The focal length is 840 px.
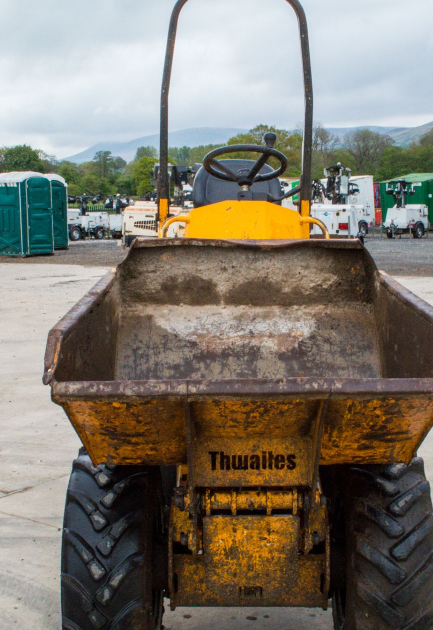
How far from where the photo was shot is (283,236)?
14.1 feet

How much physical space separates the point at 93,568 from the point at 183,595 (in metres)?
0.30

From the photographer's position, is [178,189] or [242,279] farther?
[178,189]

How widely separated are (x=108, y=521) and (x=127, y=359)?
915 mm

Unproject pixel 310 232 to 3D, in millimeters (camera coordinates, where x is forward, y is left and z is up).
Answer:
(4756, -536, 469)

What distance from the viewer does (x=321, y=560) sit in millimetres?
2594

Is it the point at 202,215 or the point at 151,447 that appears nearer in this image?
the point at 151,447

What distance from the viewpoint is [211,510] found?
2.45 m

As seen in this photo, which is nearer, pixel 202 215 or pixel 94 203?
pixel 202 215

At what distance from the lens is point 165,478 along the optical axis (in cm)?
326

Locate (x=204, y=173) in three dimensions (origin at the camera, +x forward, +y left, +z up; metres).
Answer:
(5.32, 0.08, 0.90)

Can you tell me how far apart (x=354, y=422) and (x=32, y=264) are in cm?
2030

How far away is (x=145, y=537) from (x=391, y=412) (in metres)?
0.89

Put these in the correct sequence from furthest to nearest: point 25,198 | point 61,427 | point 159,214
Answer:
point 25,198 > point 61,427 > point 159,214

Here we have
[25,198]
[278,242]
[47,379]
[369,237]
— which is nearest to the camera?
[47,379]

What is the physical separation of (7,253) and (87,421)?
24.2m

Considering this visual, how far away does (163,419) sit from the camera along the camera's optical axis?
2.21 m

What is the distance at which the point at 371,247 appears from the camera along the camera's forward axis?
2809 cm

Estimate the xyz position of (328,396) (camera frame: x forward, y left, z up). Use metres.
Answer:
(2.08, -0.28, -0.20)

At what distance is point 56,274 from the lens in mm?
18042

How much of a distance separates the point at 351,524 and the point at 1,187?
23897mm

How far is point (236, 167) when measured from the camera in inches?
220

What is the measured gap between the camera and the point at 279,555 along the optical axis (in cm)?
245
